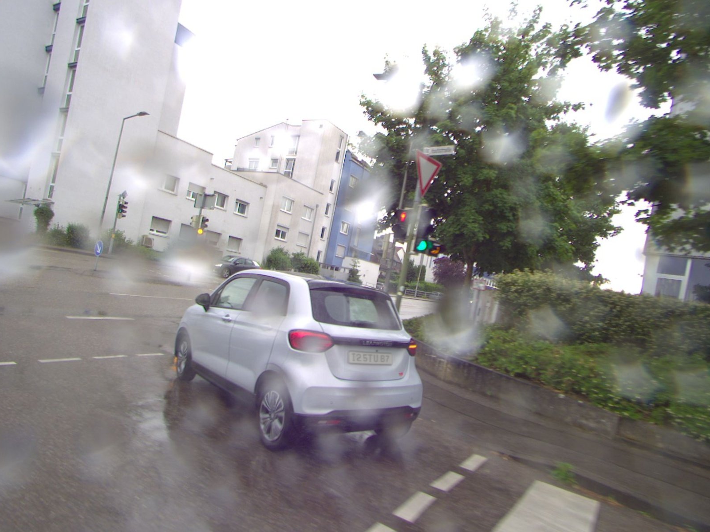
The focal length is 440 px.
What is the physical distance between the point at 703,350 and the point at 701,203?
2.25 metres

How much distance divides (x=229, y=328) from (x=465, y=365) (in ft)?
16.0

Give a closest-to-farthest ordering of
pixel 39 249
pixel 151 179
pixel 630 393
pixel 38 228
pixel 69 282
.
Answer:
pixel 630 393 → pixel 69 282 → pixel 39 249 → pixel 38 228 → pixel 151 179

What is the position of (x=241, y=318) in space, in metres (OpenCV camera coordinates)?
(-1.19, 0.53, 4.50)

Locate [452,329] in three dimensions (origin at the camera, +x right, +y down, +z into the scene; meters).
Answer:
(1.91, 1.20, 8.68)

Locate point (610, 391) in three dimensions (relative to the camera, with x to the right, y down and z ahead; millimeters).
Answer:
(3486, 1658, 6159)

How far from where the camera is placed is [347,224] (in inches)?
2101

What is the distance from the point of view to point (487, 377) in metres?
7.58

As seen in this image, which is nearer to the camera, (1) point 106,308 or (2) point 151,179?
(1) point 106,308

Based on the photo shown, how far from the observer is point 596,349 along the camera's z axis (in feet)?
25.1

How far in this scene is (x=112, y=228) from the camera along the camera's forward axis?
2907 centimetres

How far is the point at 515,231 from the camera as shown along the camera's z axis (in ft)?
43.8

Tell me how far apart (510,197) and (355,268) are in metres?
40.3

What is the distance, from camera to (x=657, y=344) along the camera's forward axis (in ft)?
24.6

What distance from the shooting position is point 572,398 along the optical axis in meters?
6.50

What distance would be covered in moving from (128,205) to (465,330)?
28.0 meters

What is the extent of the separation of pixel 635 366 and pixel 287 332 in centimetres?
545

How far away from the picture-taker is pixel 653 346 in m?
7.77

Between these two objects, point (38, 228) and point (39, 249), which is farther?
point (38, 228)

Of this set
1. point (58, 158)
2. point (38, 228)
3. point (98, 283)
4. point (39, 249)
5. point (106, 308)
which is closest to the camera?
point (106, 308)

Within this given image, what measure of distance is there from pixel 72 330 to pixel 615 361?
894 centimetres

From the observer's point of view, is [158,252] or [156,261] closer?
[156,261]

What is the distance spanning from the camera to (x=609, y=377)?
248 inches
